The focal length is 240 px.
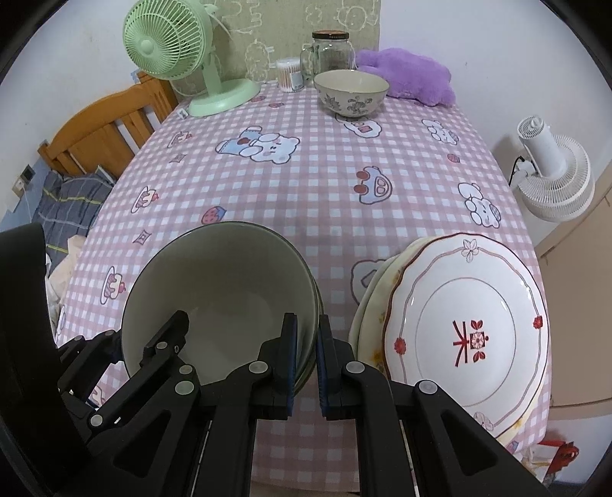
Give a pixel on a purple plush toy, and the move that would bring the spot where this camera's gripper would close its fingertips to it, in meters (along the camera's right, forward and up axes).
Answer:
(406, 75), offset (0.209, 0.206, 0.421)

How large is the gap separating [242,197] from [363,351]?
0.222 m

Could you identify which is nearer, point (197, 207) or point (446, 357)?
point (446, 357)

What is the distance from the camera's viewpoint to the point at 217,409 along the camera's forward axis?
57 millimetres

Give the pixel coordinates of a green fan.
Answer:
(172, 42)

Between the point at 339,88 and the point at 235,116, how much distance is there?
20.4cm

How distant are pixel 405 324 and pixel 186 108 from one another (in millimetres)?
628

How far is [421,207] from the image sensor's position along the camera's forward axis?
253mm

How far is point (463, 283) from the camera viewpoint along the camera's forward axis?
6.92 inches

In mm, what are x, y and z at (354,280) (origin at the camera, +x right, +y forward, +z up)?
(48, 219, -17)

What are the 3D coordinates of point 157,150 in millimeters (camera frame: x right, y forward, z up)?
(-291, 362, 223)

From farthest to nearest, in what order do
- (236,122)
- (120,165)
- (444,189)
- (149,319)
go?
(120,165)
(236,122)
(444,189)
(149,319)

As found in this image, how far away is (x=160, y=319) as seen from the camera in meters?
0.143

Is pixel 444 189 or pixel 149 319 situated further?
pixel 444 189

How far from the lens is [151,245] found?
0.258 meters

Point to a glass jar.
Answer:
[331,52]

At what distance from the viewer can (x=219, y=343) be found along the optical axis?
157mm

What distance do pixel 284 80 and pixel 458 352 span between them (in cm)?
54.4

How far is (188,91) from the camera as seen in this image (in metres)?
0.483

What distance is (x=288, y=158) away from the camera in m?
0.303
